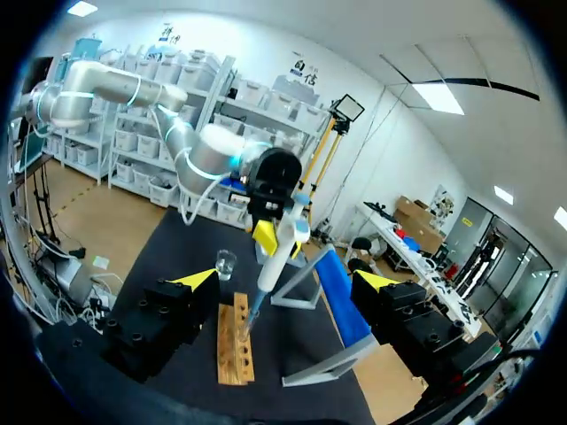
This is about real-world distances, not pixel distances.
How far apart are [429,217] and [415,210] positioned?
2.218 ft

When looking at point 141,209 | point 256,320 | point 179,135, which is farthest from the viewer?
point 141,209

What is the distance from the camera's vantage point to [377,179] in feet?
9.233

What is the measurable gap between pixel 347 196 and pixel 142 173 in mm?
2868

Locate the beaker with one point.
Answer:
(226, 262)

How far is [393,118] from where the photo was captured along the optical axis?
2.398m

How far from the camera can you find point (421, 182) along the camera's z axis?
118.89 inches

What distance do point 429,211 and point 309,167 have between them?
339.8 centimetres

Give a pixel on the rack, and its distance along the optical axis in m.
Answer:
(235, 350), 0.297 m

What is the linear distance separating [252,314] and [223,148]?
13.21 inches

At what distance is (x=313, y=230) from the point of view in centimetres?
294.1

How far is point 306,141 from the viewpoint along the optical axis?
2.228 metres

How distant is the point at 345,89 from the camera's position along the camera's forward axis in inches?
83.25

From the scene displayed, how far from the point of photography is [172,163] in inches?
66.88

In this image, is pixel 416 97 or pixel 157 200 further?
pixel 416 97

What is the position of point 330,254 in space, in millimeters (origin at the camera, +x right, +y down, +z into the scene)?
(115, 126, 471)

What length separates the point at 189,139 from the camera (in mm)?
439

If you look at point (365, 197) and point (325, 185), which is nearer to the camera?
point (325, 185)

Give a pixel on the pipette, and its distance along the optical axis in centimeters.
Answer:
[276,257], 22.9 centimeters

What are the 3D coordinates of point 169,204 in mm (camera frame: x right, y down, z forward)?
(-1325, -18, 1812)
